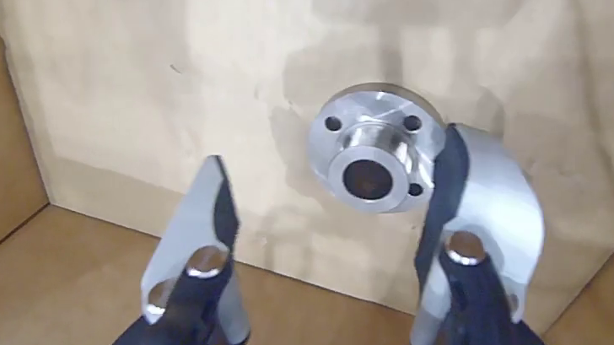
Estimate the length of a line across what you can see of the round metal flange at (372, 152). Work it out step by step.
Real size: about 5.0 cm
Endpoints: (358, 209), (390, 84)
Size in the image = sqrt((390 - 358)^2 + (209 - 84)^2) = 129 px
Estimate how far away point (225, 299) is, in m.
0.089
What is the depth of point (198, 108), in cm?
17.4
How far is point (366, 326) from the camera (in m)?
0.209
